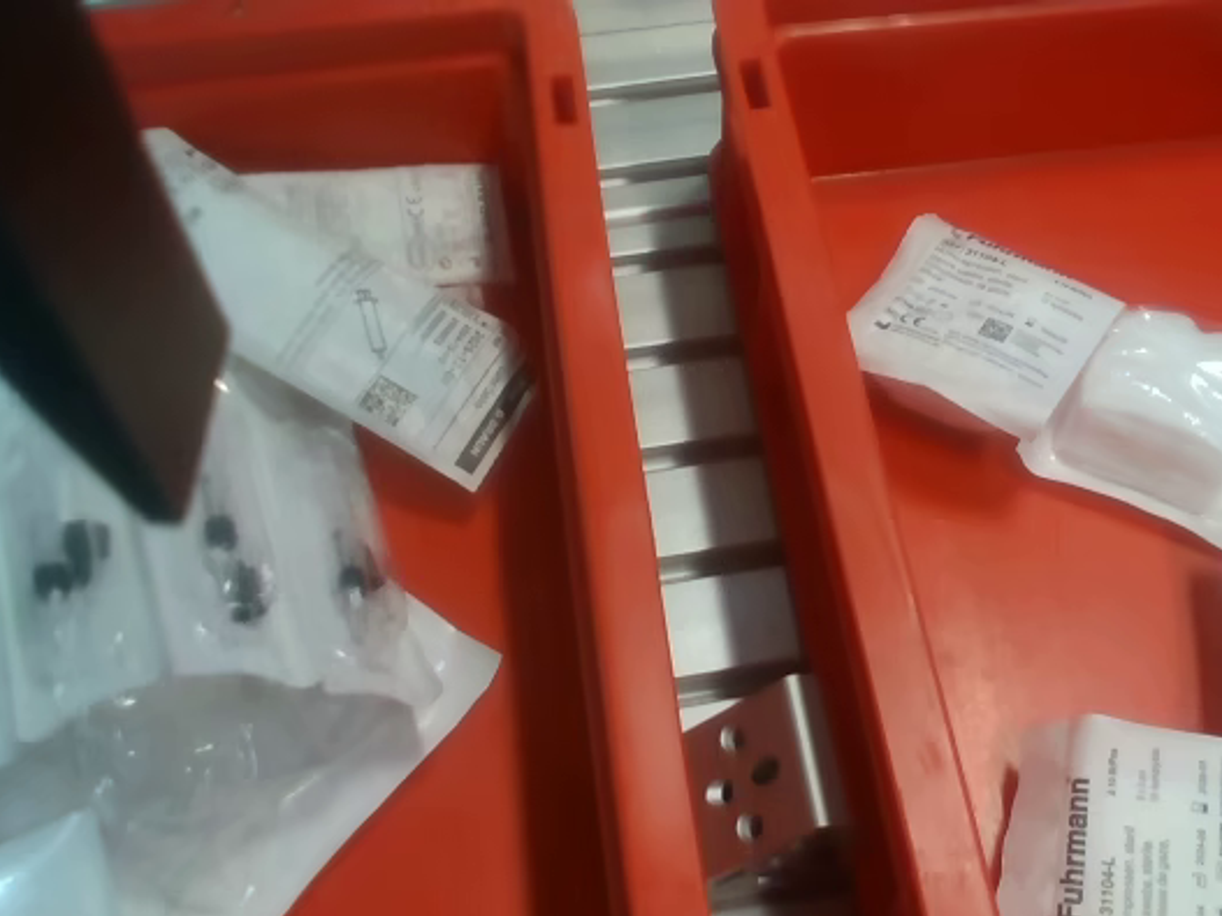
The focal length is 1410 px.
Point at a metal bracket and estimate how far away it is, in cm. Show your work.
Location: (759, 759)
Endpoints: (744, 700), (781, 865)
Size in the image = √((781 - 744)² + (865 - 700)²) = 169 px
Real size ≈ 4.3 cm
Distance = focal length · real size / size in the image = 1410 · 4.3 / 169 = 35.9 cm
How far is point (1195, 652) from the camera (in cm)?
40.1
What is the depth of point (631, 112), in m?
0.512
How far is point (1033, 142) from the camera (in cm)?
49.4
